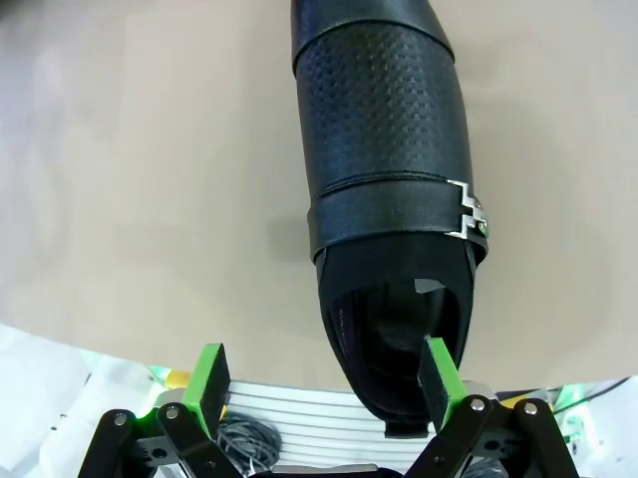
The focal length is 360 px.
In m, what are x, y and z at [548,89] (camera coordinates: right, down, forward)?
(0.138, -0.095, 0.173)

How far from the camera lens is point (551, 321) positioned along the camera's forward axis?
9.36 inches

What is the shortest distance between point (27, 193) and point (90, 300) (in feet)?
0.42

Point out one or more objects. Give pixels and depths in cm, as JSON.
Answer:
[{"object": "shoe", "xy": [389, 190], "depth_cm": 13.8}]

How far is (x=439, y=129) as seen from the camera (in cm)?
14.3

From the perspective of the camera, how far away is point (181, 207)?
250mm

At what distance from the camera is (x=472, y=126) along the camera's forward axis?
193mm

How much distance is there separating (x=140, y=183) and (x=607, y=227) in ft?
1.13

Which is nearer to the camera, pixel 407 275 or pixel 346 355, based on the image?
pixel 407 275

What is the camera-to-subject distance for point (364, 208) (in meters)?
0.14

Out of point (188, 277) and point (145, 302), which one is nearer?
point (188, 277)

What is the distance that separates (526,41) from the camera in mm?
163

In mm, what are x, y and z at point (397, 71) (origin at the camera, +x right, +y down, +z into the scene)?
(34, -76, 141)

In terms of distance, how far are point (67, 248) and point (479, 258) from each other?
34.4 centimetres

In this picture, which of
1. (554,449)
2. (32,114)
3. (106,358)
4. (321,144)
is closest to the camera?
(554,449)

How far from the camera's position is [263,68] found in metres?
0.20

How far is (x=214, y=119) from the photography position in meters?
0.22

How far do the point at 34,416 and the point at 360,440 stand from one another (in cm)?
53.3
